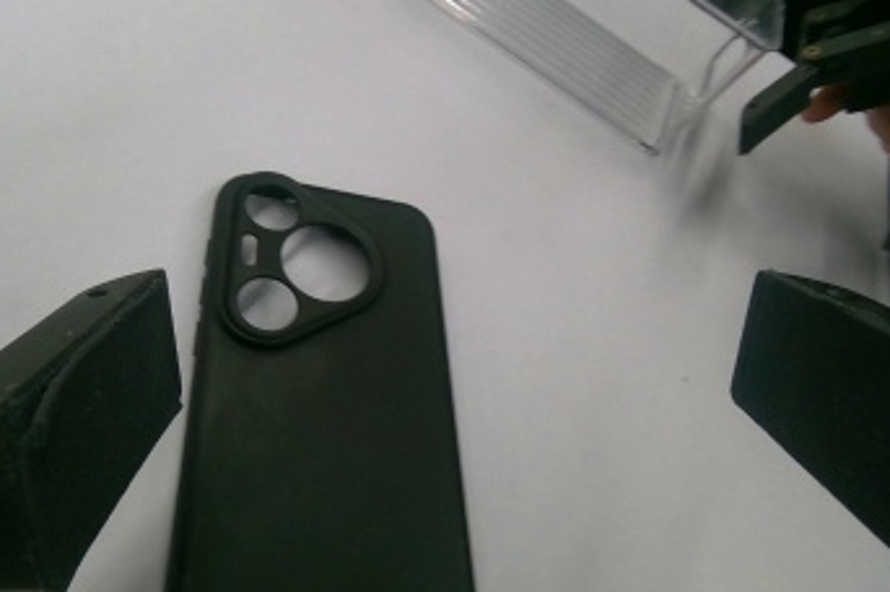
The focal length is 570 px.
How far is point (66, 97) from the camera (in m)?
0.191
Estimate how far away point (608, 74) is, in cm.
32.8
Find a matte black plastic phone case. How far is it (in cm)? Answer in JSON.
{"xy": [320, 505], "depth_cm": 14.5}
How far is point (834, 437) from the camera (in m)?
0.075
